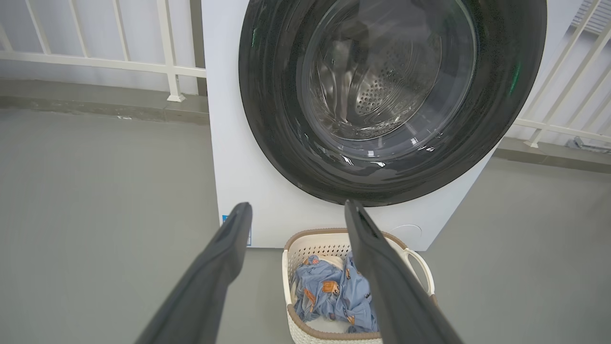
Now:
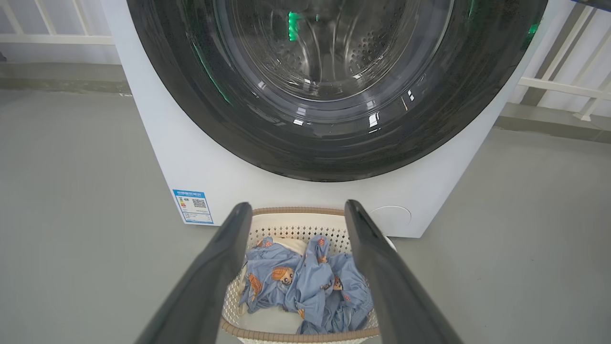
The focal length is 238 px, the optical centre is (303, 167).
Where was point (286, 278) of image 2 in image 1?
[336, 290]
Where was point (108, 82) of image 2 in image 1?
[108, 105]
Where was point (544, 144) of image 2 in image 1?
[504, 167]
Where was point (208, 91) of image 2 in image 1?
[286, 133]
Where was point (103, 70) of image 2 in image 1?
[99, 91]
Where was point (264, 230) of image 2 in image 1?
[306, 249]
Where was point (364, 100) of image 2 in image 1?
[398, 143]
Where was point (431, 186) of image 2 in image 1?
[440, 206]
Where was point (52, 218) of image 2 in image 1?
[77, 247]
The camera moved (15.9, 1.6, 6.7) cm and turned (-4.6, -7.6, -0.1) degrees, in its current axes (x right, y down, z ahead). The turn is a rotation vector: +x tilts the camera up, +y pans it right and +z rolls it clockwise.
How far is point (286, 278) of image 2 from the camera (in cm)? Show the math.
In image 1: (336, 290)
Lens distortion: small
With the camera's turn undone = (336, 290) rotated by (4.6, 7.6, 0.1) degrees = (367, 270)
Parallax in x = 367 - 286 = 81 px
Pixels from centre = 367 - 303 = 64 px
Depth = (focal length * move right - pixels from centre * move ahead) / parallax = (238 * 15.9 - 64 * 6.7) / 81 = (3784.2 - 428.8) / 81 = 3355.4 / 81 = 41.4 cm
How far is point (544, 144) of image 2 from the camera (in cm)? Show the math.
In image 1: (504, 167)
Lens distortion: too large to triangulate
Depth ≈ 110.4 cm
